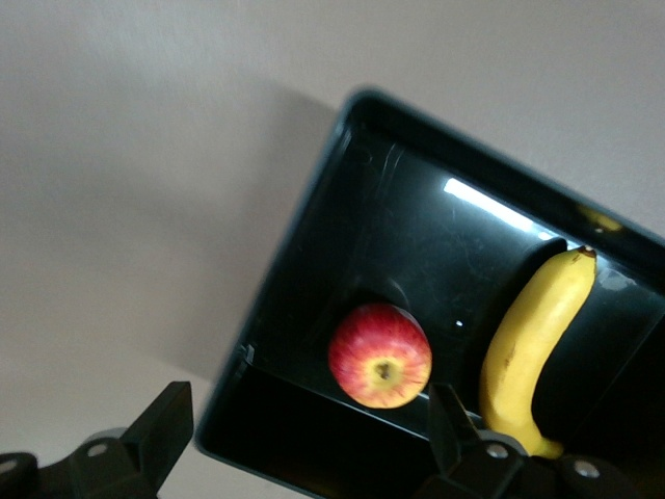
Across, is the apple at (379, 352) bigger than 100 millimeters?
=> no
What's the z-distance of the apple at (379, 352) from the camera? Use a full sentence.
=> In camera coordinates, the apple at (379, 352) has a depth of 270 millimeters.
